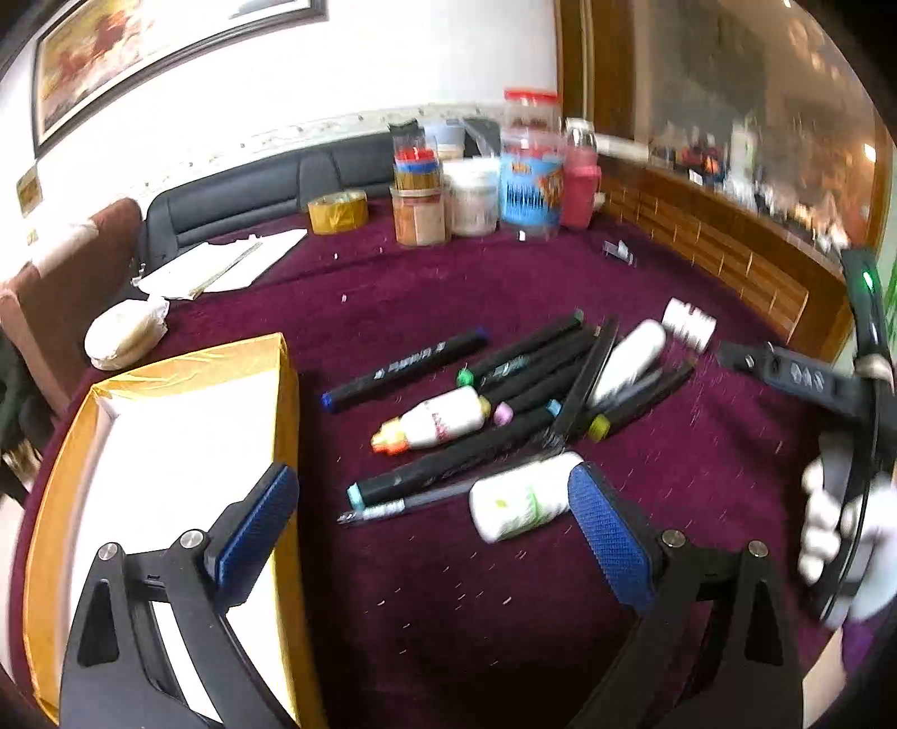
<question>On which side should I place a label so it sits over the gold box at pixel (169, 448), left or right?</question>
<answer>Left</answer>
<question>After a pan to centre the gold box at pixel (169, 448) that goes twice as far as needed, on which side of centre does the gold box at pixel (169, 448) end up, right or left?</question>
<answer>Right</answer>
